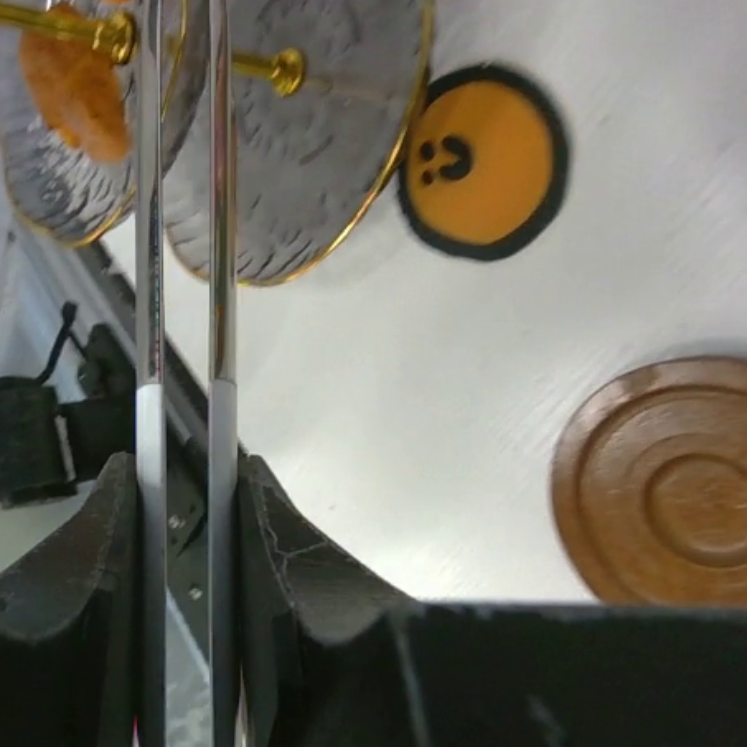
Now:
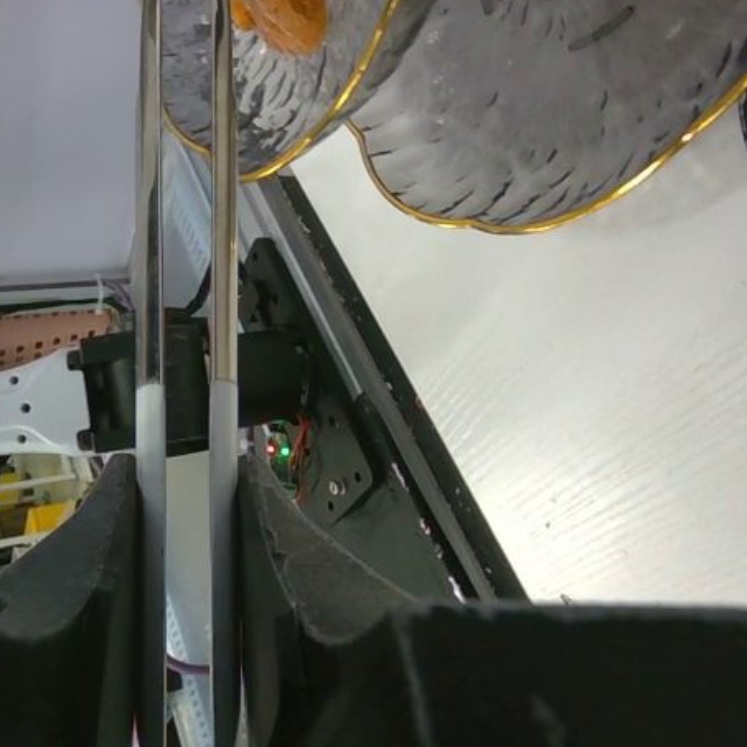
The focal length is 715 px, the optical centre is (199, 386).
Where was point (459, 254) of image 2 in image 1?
[248, 314]
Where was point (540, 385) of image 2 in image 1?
[313, 401]
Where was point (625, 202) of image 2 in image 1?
[344, 260]
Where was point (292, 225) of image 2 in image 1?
[125, 311]
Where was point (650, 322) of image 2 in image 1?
[372, 341]
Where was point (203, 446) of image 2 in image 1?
[58, 490]
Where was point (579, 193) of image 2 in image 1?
[314, 256]
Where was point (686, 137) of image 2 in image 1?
[362, 210]
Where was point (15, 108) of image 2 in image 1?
out of view
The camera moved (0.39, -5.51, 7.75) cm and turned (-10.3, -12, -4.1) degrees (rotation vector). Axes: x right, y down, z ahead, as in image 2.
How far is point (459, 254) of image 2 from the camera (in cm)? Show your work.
In image 1: (248, 314)
Lens distortion: small
With the camera's turn undone = (248, 314) rotated by (10.3, 12, 4.1) degrees = (418, 184)
Parallax in y = 184 - 254 = -70 px
Pixels from centre = 184 - 386 = -202 px
Depth = (focal length * move down - pixels from centre * move ahead) / parallax = (715 * (-5.51) - (-202) * 7.75) / (-70) = (-3939.65 - (-1565.5)) / (-70) = -2374.15 / (-70) = 33.9 cm
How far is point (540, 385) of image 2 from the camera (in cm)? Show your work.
In image 1: (313, 401)
Lens distortion: small
With the camera's turn undone = (313, 401) rotated by (10.3, 12, 4.1) degrees = (480, 283)
Parallax in y = 283 - 385 = -102 px
Pixels from centre = 283 - 386 = -103 px
Depth = (focal length * move down - pixels from centre * move ahead) / parallax = (715 * (-5.51) - (-103) * 7.75) / (-102) = (-3939.65 - (-798.25)) / (-102) = -3141.4 / (-102) = 30.8 cm
